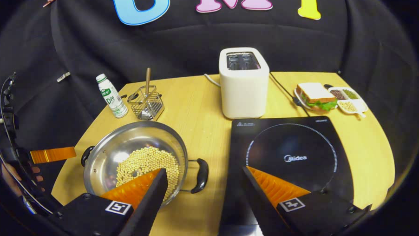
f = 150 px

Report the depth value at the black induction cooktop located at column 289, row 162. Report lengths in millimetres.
~262 mm.
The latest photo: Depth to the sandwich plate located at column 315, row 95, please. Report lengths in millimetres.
~395 mm.
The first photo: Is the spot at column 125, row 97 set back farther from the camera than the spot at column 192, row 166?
Yep.
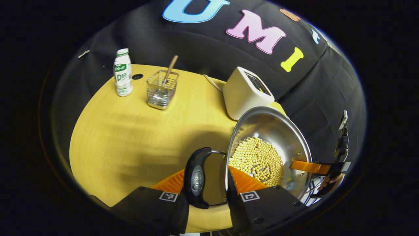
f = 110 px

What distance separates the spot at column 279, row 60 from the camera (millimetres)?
~499 mm.
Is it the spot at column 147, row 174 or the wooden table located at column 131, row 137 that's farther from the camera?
The wooden table located at column 131, row 137.
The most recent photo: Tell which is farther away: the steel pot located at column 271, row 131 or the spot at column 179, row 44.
The spot at column 179, row 44.
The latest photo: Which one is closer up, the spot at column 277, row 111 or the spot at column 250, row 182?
The spot at column 250, row 182.
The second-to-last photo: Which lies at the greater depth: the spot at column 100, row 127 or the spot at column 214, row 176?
The spot at column 100, row 127.
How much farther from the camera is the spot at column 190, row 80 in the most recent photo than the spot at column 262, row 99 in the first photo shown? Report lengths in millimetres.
93 mm.
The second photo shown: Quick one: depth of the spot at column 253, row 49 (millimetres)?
~448 mm.
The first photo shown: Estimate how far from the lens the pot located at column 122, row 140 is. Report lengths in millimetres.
~379 mm.
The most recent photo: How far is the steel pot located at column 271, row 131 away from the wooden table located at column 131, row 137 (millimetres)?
~363 mm.
